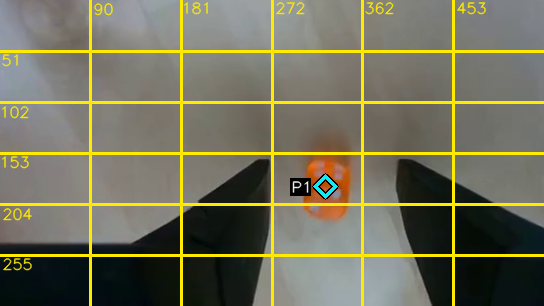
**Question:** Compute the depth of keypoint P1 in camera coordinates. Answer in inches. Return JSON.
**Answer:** {"estimate_in": 4.1}

